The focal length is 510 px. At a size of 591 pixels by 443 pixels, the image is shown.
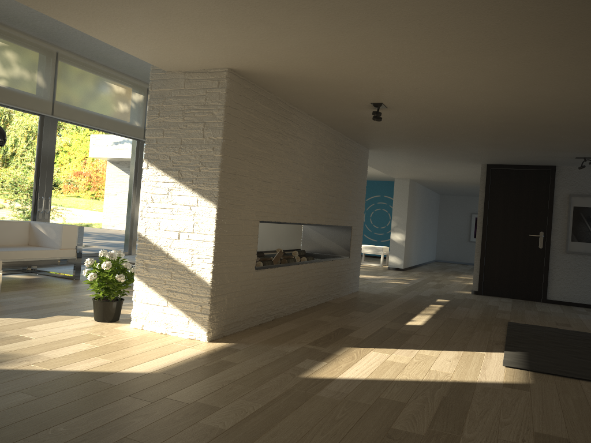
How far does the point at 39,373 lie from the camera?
271 cm

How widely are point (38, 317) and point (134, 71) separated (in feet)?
16.7

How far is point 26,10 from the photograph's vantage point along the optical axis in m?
5.79

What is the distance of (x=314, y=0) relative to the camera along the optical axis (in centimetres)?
242

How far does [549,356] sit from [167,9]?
3.60 meters

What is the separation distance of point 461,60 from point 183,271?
2345 millimetres

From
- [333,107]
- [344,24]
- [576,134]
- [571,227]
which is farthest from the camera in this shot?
[571,227]

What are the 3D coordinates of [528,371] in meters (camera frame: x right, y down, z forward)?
(1.59, 1.07, 3.49)

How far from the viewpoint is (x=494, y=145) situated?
5956 mm

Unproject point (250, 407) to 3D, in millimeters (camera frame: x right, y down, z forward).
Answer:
(-214, 922, 2448)

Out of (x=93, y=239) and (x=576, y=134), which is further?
(x=93, y=239)

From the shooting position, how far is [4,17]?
20.0 feet

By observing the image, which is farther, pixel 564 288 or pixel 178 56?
pixel 564 288

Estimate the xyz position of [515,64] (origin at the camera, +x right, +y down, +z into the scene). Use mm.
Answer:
(1331, -914, 3103)

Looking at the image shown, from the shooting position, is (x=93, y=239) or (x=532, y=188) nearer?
(x=532, y=188)

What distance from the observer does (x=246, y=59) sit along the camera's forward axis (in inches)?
134

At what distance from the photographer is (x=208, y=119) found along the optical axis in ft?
12.1

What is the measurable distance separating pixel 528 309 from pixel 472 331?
7.22 ft

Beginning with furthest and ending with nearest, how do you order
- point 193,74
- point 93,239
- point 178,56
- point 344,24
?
point 93,239, point 193,74, point 178,56, point 344,24

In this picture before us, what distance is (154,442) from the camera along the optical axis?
2010 mm

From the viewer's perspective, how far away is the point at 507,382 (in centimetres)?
319

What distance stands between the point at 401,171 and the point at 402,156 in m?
2.05

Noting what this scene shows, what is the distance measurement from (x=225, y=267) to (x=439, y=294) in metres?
4.44
